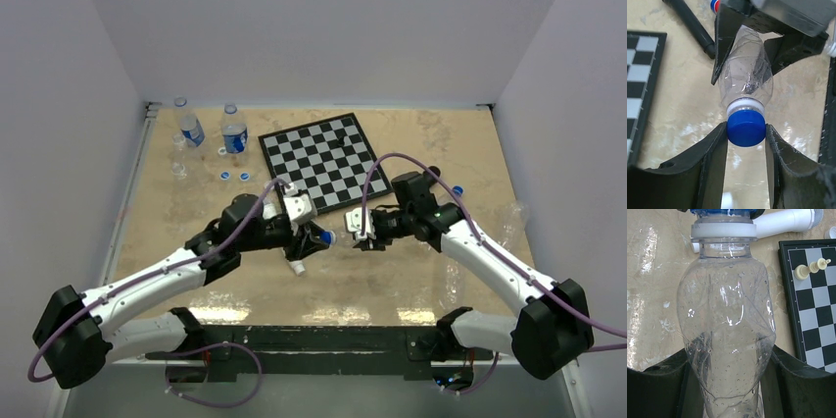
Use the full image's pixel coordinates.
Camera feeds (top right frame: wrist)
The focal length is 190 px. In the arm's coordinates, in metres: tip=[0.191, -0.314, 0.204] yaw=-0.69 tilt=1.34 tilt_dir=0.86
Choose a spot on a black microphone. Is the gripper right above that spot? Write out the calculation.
Black microphone: pixel (686, 20)
Going straight down, the gripper lands at: (746, 127)
Error right in the image ~ -0.129 m
Error up in the image ~ 0.295 m
Image right, in the arm's axes = (cos(yaw), sin(yaw)) = (cos(-0.69), sin(-0.69)) = (0.771, -0.637)
Image up, in the arm's axes = (-sin(yaw), cos(yaw)) = (0.637, 0.771)
Move = error right * image right + error up * image up = -0.129 * (0.771, -0.637) + 0.295 * (0.637, 0.771) = (0.088, 0.310) m
New position = tip + move = (0.191, -0.314) + (0.088, 0.310) = (0.279, -0.004) m
Distance to move = sqrt(0.088**2 + 0.310**2) = 0.322 m
Lined up (within 0.02 m)? 0.322 >= 0.02, so no
